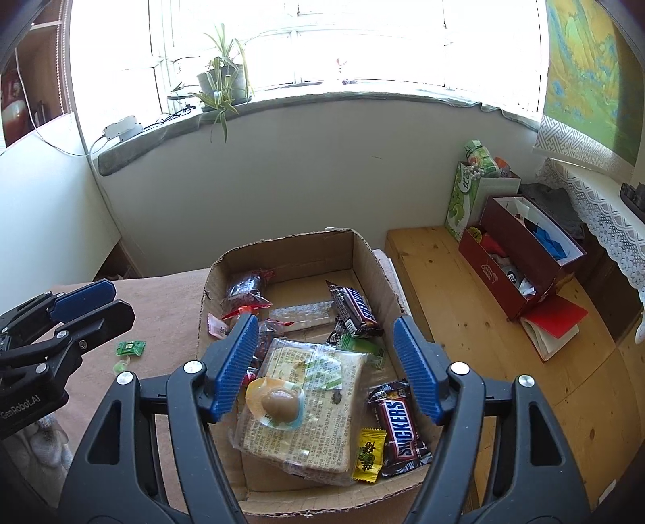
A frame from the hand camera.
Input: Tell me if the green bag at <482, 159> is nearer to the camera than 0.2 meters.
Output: nope
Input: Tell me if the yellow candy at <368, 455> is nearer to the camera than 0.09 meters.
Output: nope
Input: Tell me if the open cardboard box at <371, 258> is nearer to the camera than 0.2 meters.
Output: nope
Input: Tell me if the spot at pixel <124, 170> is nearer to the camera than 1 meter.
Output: yep
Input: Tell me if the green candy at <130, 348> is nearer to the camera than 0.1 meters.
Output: nope
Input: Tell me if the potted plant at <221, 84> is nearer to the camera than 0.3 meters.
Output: nope
